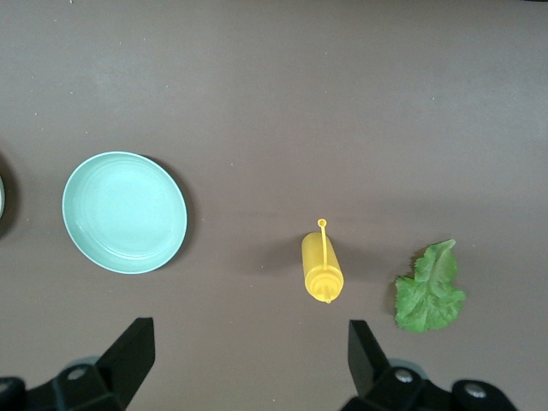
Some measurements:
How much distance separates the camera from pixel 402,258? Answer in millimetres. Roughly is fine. 543mm
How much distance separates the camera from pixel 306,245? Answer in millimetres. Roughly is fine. 501mm
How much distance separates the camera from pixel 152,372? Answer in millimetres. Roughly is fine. 612mm
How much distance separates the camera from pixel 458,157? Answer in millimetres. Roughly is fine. 502mm
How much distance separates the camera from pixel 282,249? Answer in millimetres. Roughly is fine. 546mm
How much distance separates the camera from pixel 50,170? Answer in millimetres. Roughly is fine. 532mm
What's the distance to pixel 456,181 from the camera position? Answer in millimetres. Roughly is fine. 510mm
